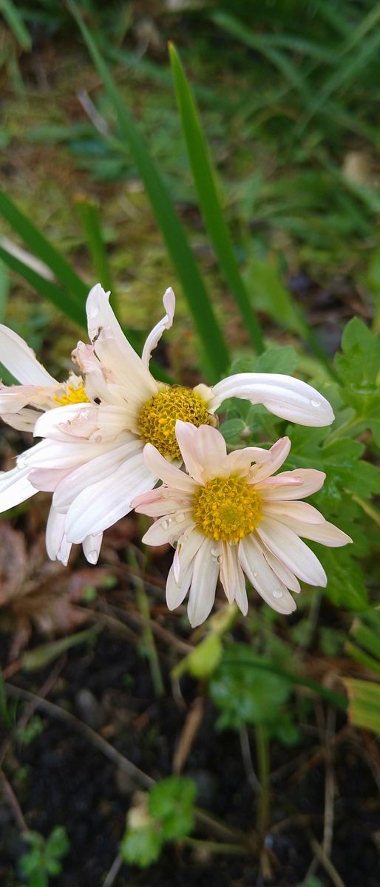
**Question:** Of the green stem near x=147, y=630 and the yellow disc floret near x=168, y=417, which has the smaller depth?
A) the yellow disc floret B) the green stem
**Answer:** A

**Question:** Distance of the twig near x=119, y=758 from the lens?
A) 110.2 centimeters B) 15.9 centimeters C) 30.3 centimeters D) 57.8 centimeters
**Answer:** C

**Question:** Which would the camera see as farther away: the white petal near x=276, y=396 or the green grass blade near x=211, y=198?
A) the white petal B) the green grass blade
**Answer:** B

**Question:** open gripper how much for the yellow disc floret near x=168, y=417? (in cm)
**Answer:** 1.6 centimeters.

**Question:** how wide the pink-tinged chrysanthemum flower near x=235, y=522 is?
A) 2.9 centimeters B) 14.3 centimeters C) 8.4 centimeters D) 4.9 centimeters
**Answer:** D

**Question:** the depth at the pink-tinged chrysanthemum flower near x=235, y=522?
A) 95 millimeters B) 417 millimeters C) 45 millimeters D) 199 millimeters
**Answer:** D

